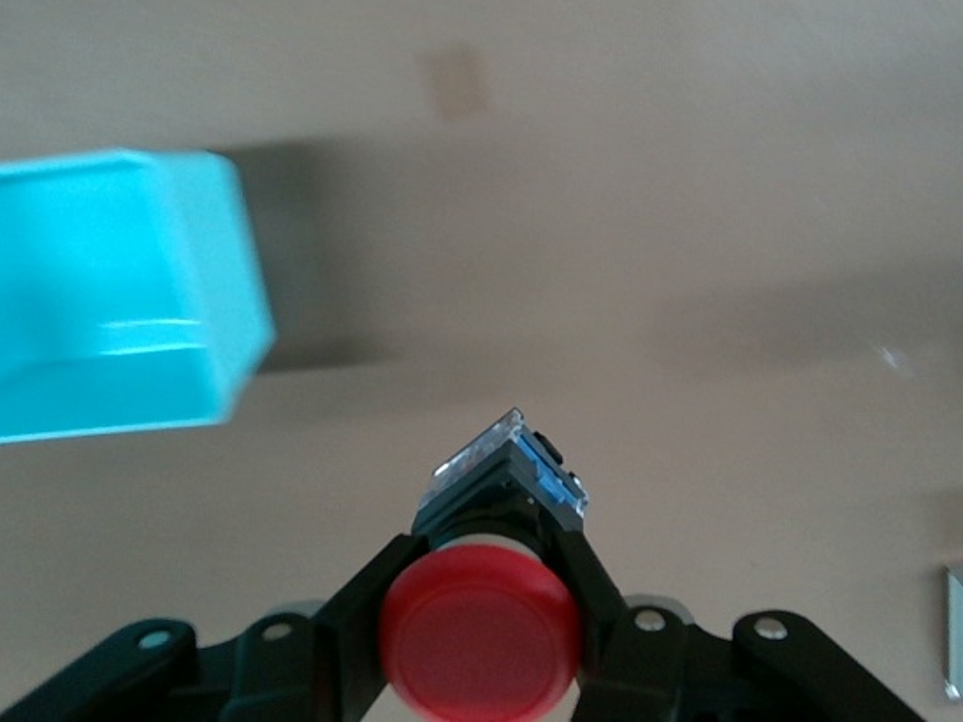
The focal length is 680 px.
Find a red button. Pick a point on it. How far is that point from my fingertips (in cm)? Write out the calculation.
Where the fingertips would meet: pixel (489, 565), depth ≈ 16.4 cm
Red button: pixel (478, 624), depth ≈ 12.2 cm
Ahead = object depth - fingertip depth = 12.2 - 16.4 = -4.2 cm
Right of the fingertips ≈ 0.1 cm
Down from the fingertips ≈ -0.5 cm
Straight-line distance = √(ahead² + right² + down²) = √((-4.2)² + 0.1² + (-0.5)²) = 4.2 cm
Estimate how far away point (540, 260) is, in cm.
31.9
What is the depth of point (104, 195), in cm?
31.1
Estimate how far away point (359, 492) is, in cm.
36.0
